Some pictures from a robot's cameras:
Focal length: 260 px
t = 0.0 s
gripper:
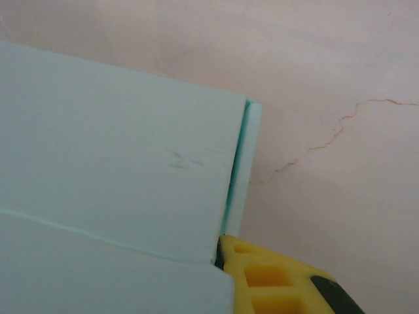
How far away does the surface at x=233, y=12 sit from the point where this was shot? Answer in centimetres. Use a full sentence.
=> The surface at x=233, y=12 lies at roughly 23 centimetres from the camera.
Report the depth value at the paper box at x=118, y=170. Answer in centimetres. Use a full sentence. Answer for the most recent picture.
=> The paper box at x=118, y=170 appears at a camera distance of 11 centimetres.
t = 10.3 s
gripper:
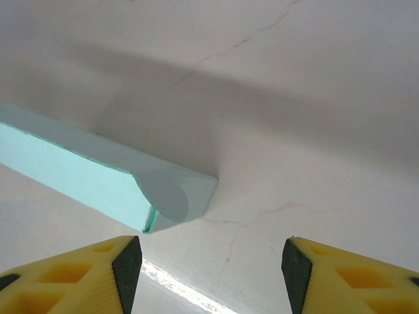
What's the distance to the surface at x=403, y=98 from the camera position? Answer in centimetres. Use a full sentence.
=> The estimated depth of the surface at x=403, y=98 from the camera is 21 centimetres.
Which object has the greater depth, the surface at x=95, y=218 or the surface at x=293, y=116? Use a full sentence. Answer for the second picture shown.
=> Depth comparison of the surface at x=95, y=218 and the surface at x=293, y=116: the farther is the surface at x=95, y=218.
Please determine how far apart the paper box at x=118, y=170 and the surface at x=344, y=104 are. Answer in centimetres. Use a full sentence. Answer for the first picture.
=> distance from the paper box at x=118, y=170 to the surface at x=344, y=104 is roughly 16 centimetres
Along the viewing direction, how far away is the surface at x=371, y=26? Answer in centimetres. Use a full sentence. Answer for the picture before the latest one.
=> From where the picture was taken, the surface at x=371, y=26 is about 23 centimetres away.
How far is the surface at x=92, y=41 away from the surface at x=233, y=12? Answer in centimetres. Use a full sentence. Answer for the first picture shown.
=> The surface at x=92, y=41 and the surface at x=233, y=12 are 12 centimetres apart.
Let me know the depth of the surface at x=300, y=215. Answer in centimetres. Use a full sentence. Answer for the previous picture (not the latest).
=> Measured from the camera, the surface at x=300, y=215 is 15 centimetres away.
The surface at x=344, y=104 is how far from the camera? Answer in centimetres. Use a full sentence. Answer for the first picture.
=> Seen from the camera, the surface at x=344, y=104 lies at a depth of 18 centimetres.
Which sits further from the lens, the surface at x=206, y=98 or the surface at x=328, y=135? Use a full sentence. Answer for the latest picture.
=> Out of the surface at x=328, y=135 and the surface at x=206, y=98, the one further from the camera is the surface at x=206, y=98.
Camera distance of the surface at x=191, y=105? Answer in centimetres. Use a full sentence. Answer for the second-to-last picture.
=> The surface at x=191, y=105 appears at a camera distance of 13 centimetres.
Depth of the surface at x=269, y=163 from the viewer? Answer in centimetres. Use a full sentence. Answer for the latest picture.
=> The surface at x=269, y=163 sits 24 centimetres from the camera.
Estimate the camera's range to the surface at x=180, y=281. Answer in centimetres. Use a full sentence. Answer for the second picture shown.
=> In camera coordinates, the surface at x=180, y=281 has a depth of 24 centimetres.
